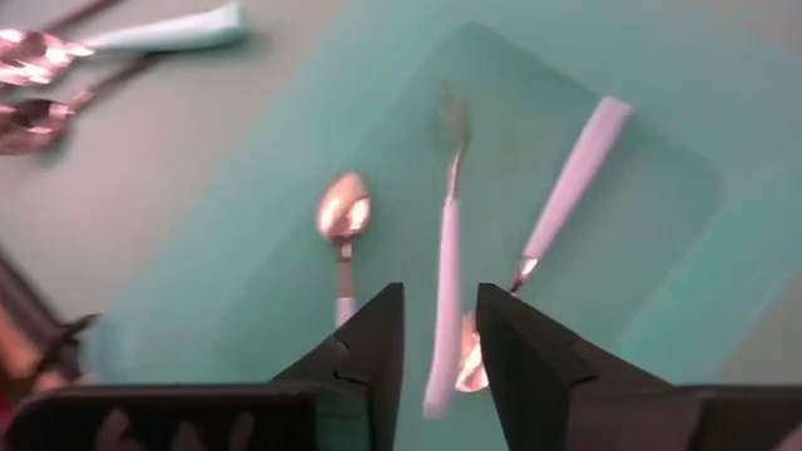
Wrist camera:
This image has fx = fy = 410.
Prompt: To keep a tool well away from the all-metal spoon at [34, 119], on which side of the handle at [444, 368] should it wait, right or left in the image?
1: left
2: right
Response: 2

Prompt: If the handle is struck on the side facing away from the all-metal spoon at [34, 119], which way does it get knocked from the camera's view, left or right?
1: left
2: right
Response: 1

Prompt: If the items were listed from top to bottom as they appear in the image, would the all-metal spoon at [34, 119] come after the handle?
1: no
2: yes
Response: 1

Prompt: Cropping slivers off the image's upper edge, which object is lost sooner, the handle or the pale-handled spoon at [603, 129]?
1: the handle
2: the pale-handled spoon
Response: 2

Prompt: Which way should the camera pan to push the pale-handled spoon at [603, 129] further from the centre of the view, right or left?
1: right
2: left
Response: 2

Prompt: Is the pale-handled spoon at [603, 129] closer to the image's right edge than to its left edge?
1: no
2: yes
Response: 2

